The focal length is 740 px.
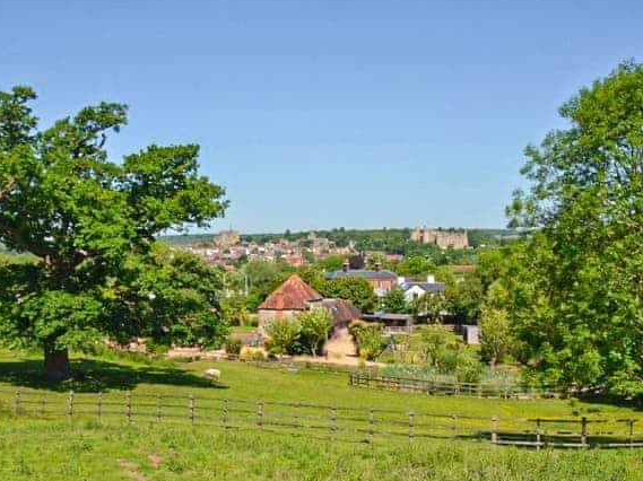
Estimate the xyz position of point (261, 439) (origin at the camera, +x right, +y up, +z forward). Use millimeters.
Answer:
(-1993, -6633, 24658)

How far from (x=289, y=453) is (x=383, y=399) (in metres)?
19.6

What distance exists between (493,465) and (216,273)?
1534 inches

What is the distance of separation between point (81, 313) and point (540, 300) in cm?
1971

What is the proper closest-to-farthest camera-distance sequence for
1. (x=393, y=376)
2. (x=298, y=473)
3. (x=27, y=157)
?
(x=298, y=473) < (x=27, y=157) < (x=393, y=376)

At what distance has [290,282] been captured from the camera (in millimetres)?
78829

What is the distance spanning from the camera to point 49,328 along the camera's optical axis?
32.5 meters

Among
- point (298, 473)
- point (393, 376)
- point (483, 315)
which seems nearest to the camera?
point (298, 473)

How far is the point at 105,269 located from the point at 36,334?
4604mm

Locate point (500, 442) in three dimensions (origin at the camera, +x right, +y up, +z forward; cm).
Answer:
(626, -708, 2605)

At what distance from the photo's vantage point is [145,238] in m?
37.3

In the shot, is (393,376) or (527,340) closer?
(527,340)

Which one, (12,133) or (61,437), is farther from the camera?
(12,133)

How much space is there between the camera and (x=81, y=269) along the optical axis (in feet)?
117

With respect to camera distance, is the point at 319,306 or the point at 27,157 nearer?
the point at 27,157

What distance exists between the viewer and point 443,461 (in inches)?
855

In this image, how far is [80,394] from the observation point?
3174cm

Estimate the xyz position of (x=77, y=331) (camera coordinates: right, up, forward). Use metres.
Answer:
(-10.91, -4.07, 33.08)

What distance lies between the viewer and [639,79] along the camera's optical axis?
25056 mm

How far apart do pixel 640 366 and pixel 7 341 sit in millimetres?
26091

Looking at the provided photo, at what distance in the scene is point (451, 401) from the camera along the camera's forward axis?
139 feet

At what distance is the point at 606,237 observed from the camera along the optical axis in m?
24.9

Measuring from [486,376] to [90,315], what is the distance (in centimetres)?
2966
